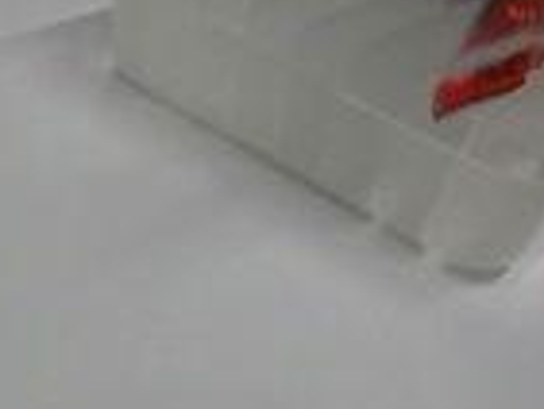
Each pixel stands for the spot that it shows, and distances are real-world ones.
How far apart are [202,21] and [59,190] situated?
9.3 centimetres

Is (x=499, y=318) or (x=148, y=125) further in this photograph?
(x=148, y=125)

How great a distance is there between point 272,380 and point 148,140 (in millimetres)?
142

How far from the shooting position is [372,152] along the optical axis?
328 millimetres

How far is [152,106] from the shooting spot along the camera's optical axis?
39.1cm

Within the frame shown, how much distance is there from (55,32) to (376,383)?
26.1 centimetres

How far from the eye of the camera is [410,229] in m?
0.333

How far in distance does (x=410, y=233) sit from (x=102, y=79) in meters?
0.169

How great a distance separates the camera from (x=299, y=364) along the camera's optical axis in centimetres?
27.3

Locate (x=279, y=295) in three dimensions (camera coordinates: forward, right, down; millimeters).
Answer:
(301, 3, 33)

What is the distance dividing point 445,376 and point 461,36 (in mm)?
150

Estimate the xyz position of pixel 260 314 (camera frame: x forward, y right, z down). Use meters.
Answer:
(0.289, -0.004, 0.038)

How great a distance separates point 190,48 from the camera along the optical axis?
36.5 centimetres

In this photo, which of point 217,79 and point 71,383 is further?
point 217,79

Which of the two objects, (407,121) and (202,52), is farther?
(202,52)

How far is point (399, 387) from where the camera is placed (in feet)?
0.899

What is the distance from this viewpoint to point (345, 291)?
309mm

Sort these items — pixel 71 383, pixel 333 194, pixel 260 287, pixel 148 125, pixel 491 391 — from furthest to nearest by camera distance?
pixel 148 125 → pixel 333 194 → pixel 260 287 → pixel 491 391 → pixel 71 383

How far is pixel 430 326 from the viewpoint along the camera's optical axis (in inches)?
11.92

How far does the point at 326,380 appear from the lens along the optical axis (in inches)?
10.65

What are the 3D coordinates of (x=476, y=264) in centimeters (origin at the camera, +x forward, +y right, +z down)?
(32.5, 7.8, 2.3)

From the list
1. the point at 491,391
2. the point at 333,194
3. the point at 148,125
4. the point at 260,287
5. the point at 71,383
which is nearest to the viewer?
the point at 71,383
